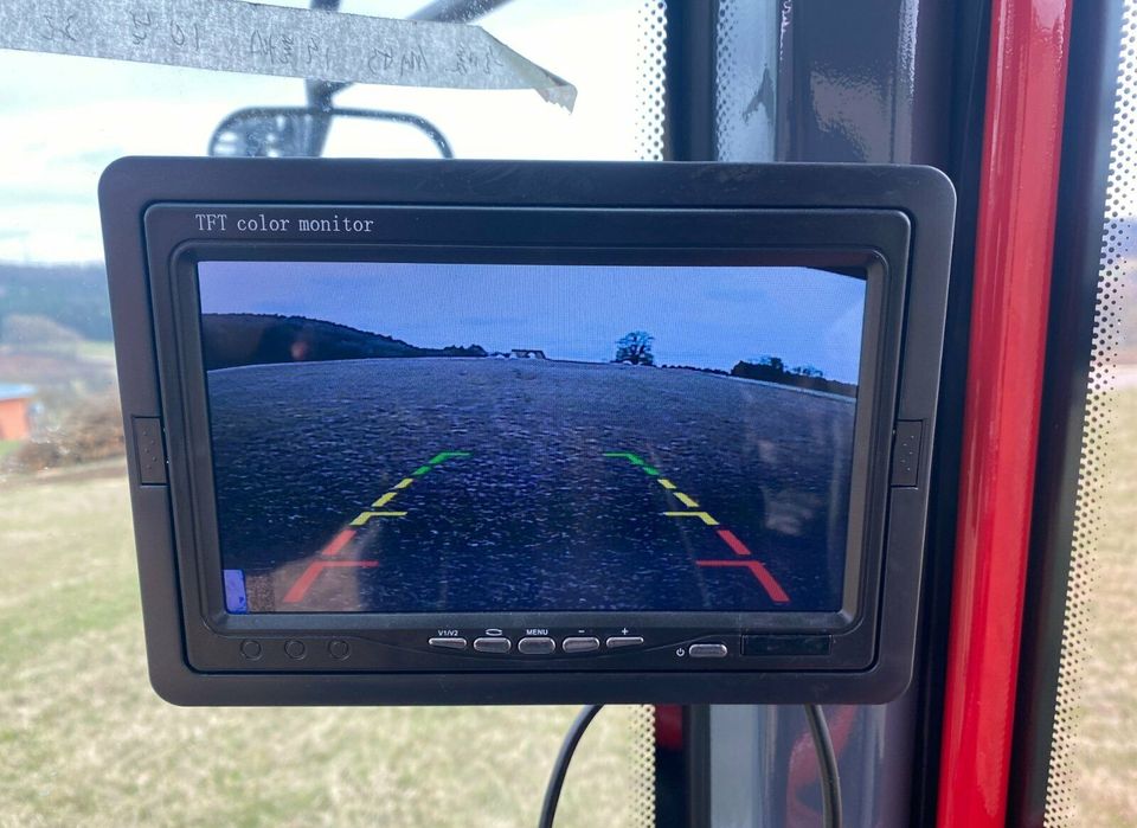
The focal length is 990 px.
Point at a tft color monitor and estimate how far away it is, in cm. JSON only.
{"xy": [526, 425], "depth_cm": 22.8}
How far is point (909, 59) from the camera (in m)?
0.255
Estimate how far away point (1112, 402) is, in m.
0.263
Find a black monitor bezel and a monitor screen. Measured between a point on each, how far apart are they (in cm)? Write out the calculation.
Black monitor bezel: pixel (541, 231), depth ≈ 21.6 cm
Monitor screen: pixel (530, 436), depth ≈ 22.9 cm
Gap across the image ≈ 4.5 cm
Depth gap = 22.9 − 21.6 = 1.3 cm
Straight-line distance = √(gap across the image² + depth gap²) = √(4.5² + 1.3²) = 4.7 cm
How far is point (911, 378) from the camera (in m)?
0.224
